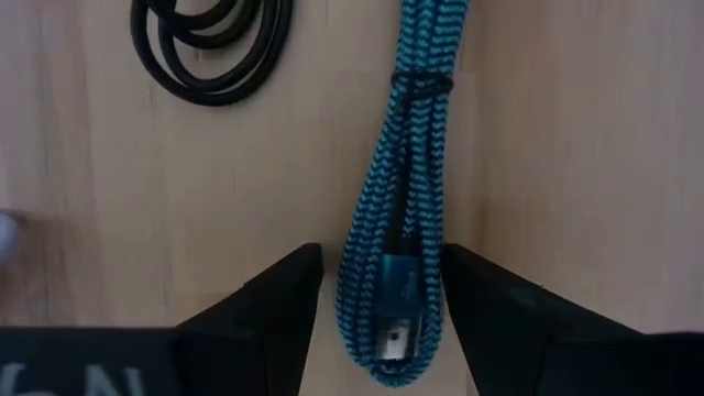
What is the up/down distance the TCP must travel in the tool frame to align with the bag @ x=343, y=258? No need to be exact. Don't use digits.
Not in this picture.

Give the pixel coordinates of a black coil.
x=211, y=50

